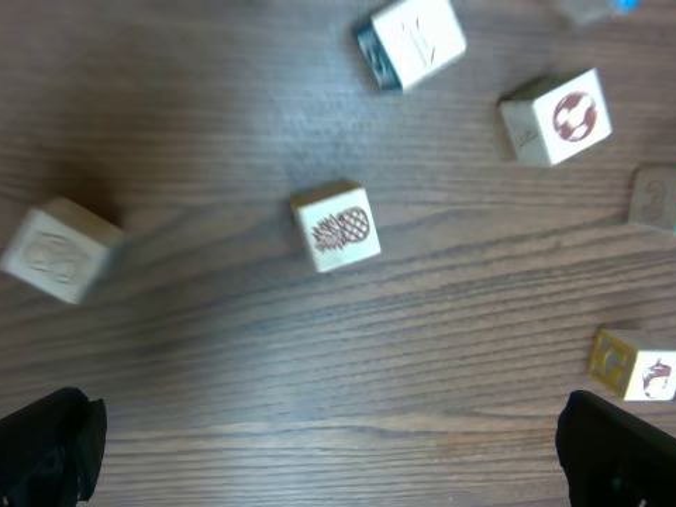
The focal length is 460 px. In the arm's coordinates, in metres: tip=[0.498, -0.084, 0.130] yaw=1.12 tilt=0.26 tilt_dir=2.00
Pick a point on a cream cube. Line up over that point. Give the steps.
Cream cube: at (637, 366)
Going straight down, the gripper lands at: (266, 252)
Gap right in the image ≈ 0.194 m
Gap up in the image ≈ -0.061 m
Image right, in the arm's axes = (cos(yaw), sin(yaw)) = (cos(1.12), sin(1.12)) = (0.436, 0.900)
Image up, in the arm's axes = (-sin(yaw), cos(yaw)) = (-0.900, 0.436)
Move = gap right * image right + gap up * image up = 0.194 * (0.436, 0.900) + (-0.061) * (-0.900, 0.436) = (0.139, 0.148) m
Goal = tip + move = (0.498, -0.084) + (0.139, 0.148) = (0.637, 0.064) m
Length of the move = sqrt(0.139^2 + 0.148^2) = 0.203 m
Lined up already (within 0.02 m)? 0.203 >= 0.02, so no
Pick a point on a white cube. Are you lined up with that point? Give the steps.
White cube: at (555, 113)
Going straight down, the gripper lands at: (266, 252)
Gap right in the image ≈ 0.122 m
Gap up in the image ≈ 0.067 m
Image right, in the arm's axes = (cos(yaw), sin(yaw)) = (cos(1.12), sin(1.12)) = (0.436, 0.900)
Image up, in the arm's axes = (-sin(yaw), cos(yaw)) = (-0.900, 0.436)
Move = gap right * image right + gap up * image up = 0.122 * (0.436, 0.900) + 0.067 * (-0.900, 0.436) = (-0.007, 0.139) m
Goal = tip + move = (0.498, -0.084) + (-0.007, 0.139) = (0.491, 0.055) m
Length of the move = sqrt((-0.007)^2 + 0.139^2) = 0.139 m
Lined up (within 0.02 m)? 0.139 >= 0.02, so no
